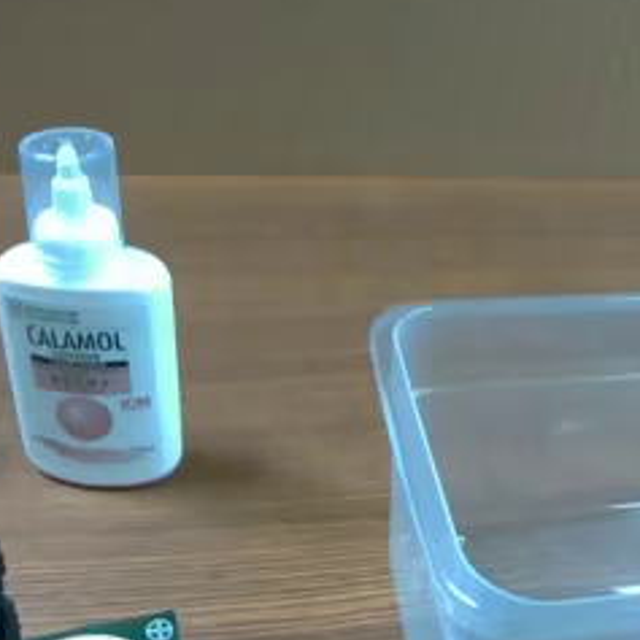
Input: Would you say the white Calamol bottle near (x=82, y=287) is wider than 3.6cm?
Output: Yes.
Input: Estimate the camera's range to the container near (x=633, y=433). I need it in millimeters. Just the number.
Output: 340
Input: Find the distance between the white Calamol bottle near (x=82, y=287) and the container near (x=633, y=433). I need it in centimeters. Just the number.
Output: 20.9
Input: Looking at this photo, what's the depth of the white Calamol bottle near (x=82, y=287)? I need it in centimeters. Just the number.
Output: 29.4
